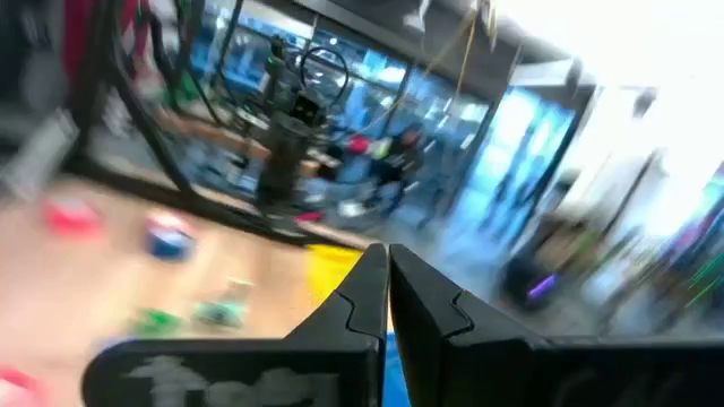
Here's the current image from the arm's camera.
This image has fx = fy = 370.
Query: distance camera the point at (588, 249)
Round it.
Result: I'd estimate 3.58 metres.
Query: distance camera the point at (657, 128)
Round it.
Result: I'd estimate 3.40 metres.
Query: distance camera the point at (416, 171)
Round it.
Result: I'd estimate 3.92 metres.
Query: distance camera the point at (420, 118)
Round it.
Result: I'd estimate 3.78 metres.
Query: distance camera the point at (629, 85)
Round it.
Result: I'd estimate 3.40 metres.
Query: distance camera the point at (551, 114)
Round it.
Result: I'd estimate 3.73 metres.
